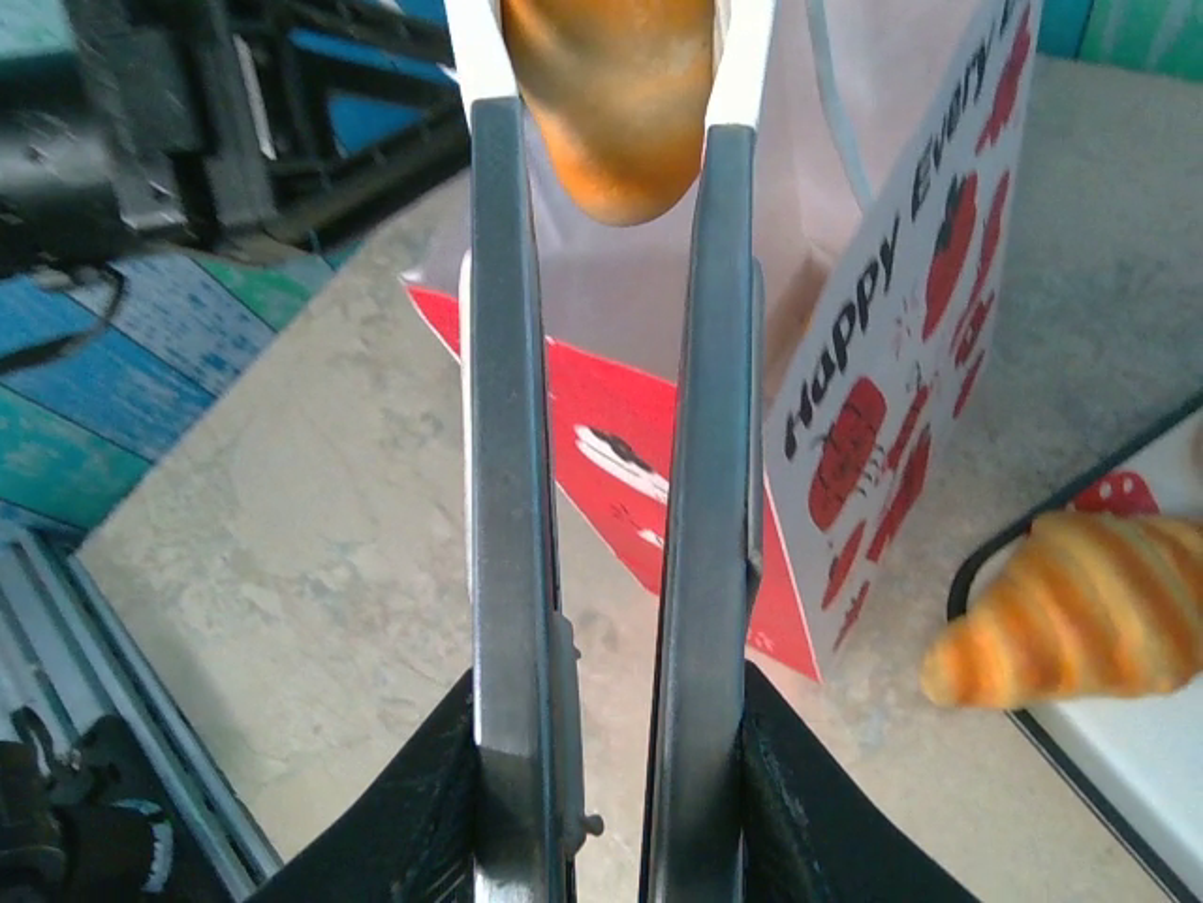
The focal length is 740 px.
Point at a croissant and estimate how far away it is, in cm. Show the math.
Position in the image: (1072, 612)
Edge pixels: (1061, 512), (1061, 700)
Apparent size = 700 - 512 = 188 px
Real size ≈ 8.1 cm
Depth = focal length × real size / apparent size = 740 × 8.1 / 188 = 31.9 cm
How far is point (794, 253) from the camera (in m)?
0.408
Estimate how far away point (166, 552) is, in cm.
55.0
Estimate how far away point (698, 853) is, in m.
0.075
